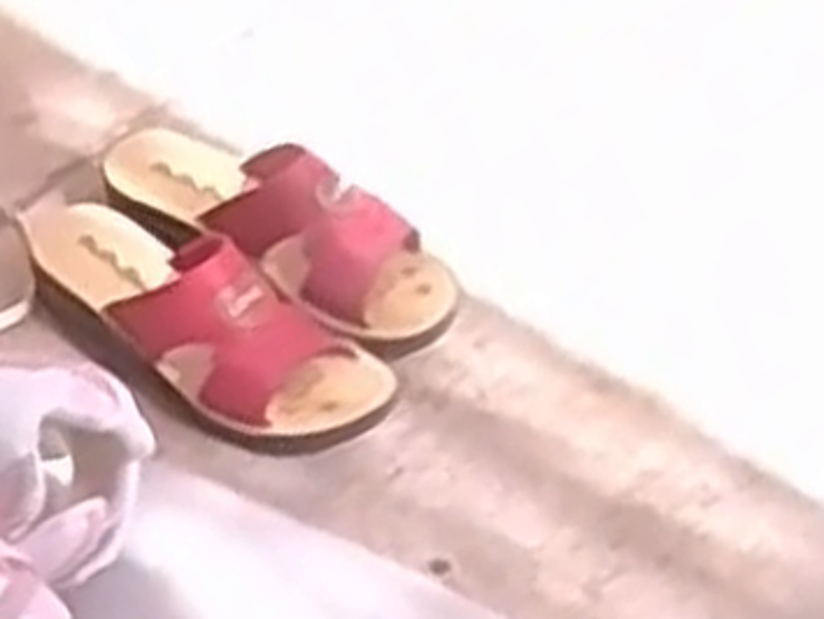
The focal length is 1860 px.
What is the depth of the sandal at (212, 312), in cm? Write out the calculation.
Endpoints: (46, 209), (362, 434)
Physical span ≈ 21.6 cm
Span in the image = √((362 - 46)² + (434 - 209)²) = 388 px
Distance = focal length · physical span / span in the image = 1860 · 21.6 / 388 = 103.5 cm
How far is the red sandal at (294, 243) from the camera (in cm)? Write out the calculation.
Endpoints: (113, 144), (451, 325)
Physical span ≈ 22.2 cm
Span in the image = √((451 - 113)² + (325 - 144)²) = 383 px
Distance = focal length · physical span / span in the image = 1860 · 22.2 / 383 = 107.8 cm
